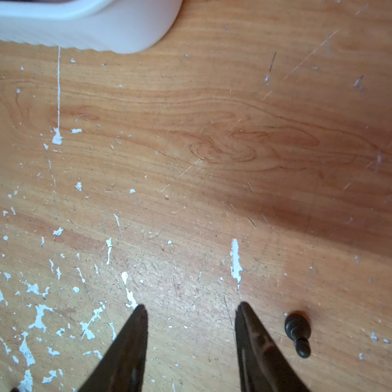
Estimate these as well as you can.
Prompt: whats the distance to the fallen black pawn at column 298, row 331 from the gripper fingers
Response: About 84 mm

